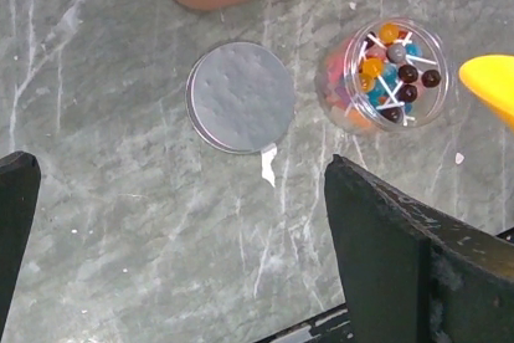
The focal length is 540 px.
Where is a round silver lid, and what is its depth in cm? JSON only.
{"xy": [240, 81], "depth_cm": 40.3}
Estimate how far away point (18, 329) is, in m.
0.349
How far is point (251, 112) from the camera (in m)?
0.401
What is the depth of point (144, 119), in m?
0.390
